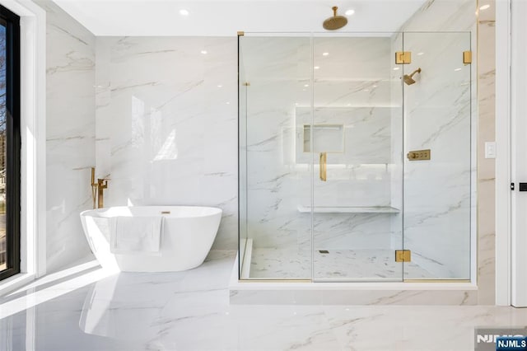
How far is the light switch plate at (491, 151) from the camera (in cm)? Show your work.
Edge pixels: (490, 141), (490, 158)
Physical size: about 11.6 cm
Size in pixels = 158 - 141 = 17 px
Focal length: about 300 px
Depth = focal length * physical size / size in pixels = 300 * 11.6 / 17 = 204.7 cm
